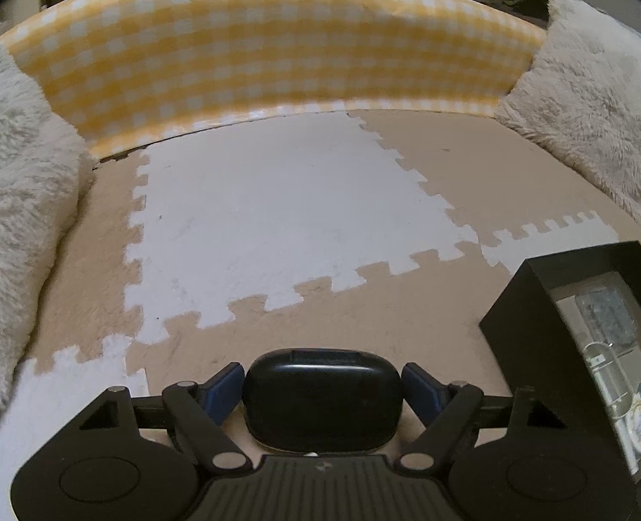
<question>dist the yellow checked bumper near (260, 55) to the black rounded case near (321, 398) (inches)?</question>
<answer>Roughly 15.4 inches.</answer>
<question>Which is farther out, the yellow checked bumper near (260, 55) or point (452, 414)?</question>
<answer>The yellow checked bumper near (260, 55).</answer>
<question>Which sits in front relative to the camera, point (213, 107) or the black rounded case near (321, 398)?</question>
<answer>The black rounded case near (321, 398).</answer>
